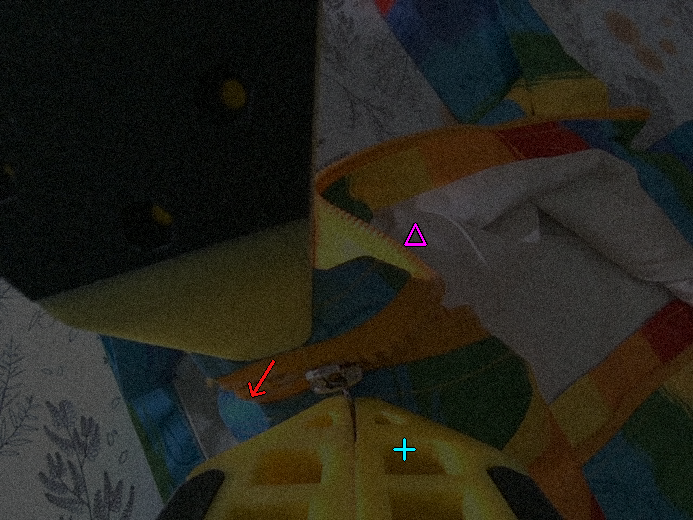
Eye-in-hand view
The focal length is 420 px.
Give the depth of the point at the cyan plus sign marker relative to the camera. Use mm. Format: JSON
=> {"answer_mm": 71}
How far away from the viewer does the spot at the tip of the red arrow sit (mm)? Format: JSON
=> {"answer_mm": 97}
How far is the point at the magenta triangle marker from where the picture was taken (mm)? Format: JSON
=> {"answer_mm": 226}
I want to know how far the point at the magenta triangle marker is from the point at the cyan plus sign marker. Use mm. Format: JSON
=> {"answer_mm": 164}
